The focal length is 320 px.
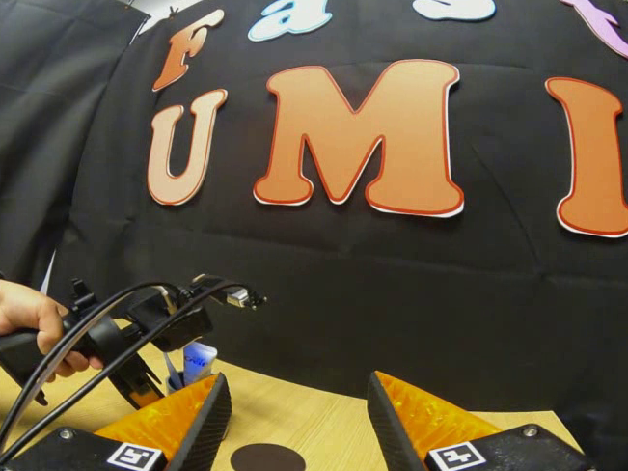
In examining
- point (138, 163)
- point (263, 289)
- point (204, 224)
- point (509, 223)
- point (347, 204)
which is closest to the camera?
point (509, 223)

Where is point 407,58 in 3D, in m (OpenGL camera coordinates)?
(0.168, 0.351, -0.440)

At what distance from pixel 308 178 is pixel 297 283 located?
0.204m

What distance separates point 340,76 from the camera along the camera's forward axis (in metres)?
0.494

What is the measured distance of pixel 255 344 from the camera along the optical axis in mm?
552

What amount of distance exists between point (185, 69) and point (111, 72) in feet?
1.382

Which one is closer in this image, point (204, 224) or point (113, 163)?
point (204, 224)

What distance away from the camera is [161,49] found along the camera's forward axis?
79.9 centimetres

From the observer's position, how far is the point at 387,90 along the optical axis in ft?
1.486

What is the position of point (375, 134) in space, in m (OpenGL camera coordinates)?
(0.100, 0.182, -0.462)

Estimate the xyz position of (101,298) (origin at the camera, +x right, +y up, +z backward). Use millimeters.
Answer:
(-639, -213, -755)

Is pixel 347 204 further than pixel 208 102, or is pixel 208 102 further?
pixel 208 102

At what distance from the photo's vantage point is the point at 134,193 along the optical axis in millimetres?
761

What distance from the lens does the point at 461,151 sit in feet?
1.327

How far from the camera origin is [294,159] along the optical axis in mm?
529

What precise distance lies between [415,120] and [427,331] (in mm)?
365

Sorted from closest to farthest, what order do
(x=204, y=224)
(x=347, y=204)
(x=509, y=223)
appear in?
(x=509, y=223) → (x=347, y=204) → (x=204, y=224)

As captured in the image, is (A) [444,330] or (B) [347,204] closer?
(A) [444,330]

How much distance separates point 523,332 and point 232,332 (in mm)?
524

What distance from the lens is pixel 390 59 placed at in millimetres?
453

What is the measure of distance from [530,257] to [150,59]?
123.8 centimetres

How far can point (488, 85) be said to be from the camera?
0.379 m

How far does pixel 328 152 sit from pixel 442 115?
200 millimetres
